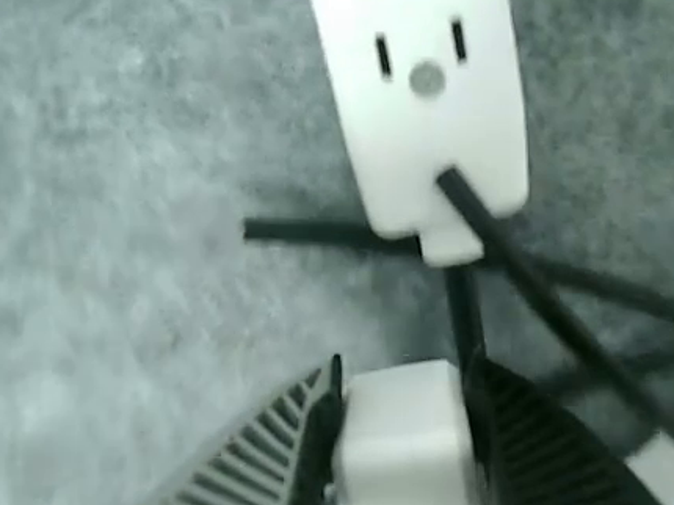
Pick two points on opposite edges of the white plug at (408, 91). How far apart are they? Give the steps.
Physical size: about 2.9 cm
Opposite edges: (337, 106), (518, 69)
Size in pixels = sqrt((518 - 337)^2 + (106 - 69)^2) = 185 px
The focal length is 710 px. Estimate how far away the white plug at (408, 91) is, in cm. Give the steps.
Distance from the camera = focal length * physical size / size in pixels = 710 * 2.9 / 185 = 11.1 cm
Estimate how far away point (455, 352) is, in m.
0.150
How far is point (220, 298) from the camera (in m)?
0.143
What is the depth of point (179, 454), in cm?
15.1
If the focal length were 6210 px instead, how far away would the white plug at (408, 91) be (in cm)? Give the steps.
Distance from the camera = focal length * physical size / size in pixels = 6210 * 2.9 / 185 = 97.3 cm
